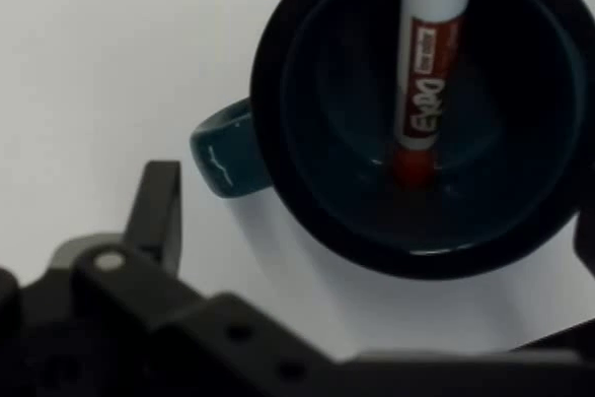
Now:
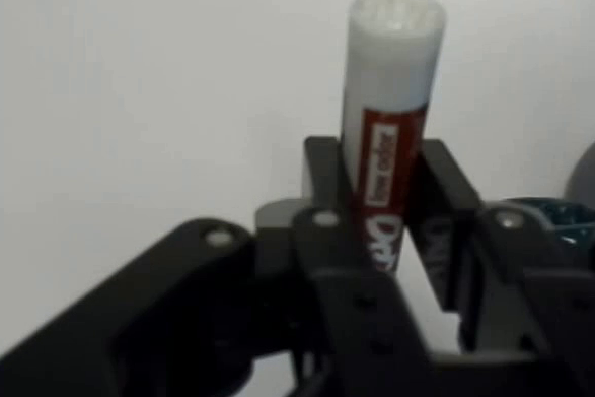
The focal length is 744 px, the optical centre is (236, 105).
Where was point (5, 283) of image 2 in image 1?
out of view
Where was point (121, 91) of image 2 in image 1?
out of view
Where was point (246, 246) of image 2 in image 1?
on the gripper
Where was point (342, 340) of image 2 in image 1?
on the gripper
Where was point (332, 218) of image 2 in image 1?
on the gripper
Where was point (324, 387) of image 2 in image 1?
on the gripper
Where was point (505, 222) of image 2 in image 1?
on the gripper
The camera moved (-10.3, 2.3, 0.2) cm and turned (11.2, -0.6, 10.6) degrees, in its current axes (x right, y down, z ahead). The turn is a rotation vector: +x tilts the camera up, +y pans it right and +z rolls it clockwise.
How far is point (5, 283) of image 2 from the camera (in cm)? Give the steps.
Same point in image 1: out of view, so can't triangulate
Depth by eye ≈ 34.3 cm
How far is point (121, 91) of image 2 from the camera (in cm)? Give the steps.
Same point in image 1: out of view, so can't triangulate
Depth by eye ≈ 33.8 cm
